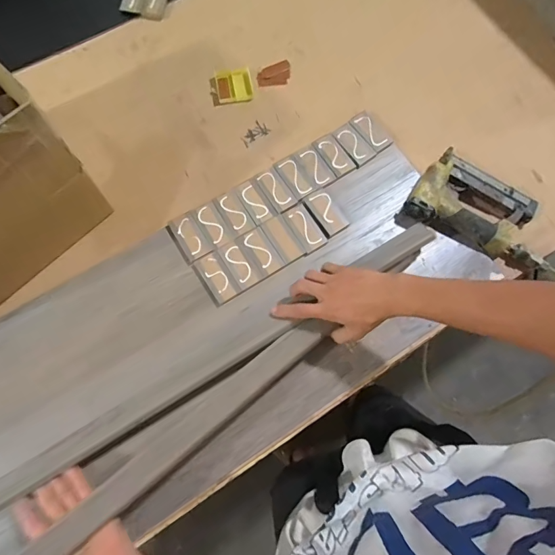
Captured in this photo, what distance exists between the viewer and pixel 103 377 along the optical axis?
56.4 cm

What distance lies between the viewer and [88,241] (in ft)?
2.062

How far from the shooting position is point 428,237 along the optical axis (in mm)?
612

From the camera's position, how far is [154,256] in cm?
62.3

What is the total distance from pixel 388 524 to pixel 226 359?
12.35 inches

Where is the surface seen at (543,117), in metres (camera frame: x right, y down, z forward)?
(0.495, -0.298, 0.728)

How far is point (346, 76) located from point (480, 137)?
0.929 feet

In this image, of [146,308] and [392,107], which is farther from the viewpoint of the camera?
[392,107]

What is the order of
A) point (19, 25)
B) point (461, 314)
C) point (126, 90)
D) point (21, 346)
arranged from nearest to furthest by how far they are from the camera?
1. point (461, 314)
2. point (21, 346)
3. point (126, 90)
4. point (19, 25)

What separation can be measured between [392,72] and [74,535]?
2.879ft

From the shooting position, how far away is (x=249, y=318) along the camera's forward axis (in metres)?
0.599

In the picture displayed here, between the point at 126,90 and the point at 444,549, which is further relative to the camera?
the point at 126,90

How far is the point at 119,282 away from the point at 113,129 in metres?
0.291

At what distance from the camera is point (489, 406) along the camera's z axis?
1510 millimetres

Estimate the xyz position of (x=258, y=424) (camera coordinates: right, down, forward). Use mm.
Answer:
(-27, 211, 561)

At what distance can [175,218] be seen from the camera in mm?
644

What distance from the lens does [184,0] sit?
2.543 feet

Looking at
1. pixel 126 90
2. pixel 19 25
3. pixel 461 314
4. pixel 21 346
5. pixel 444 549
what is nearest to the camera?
pixel 444 549

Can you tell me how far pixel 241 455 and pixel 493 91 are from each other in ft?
2.580

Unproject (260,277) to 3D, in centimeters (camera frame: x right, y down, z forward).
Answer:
(-2.7, -0.1, 61.3)

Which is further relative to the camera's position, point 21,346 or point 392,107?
point 392,107

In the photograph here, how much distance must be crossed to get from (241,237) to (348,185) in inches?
8.17

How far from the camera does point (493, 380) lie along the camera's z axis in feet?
4.876
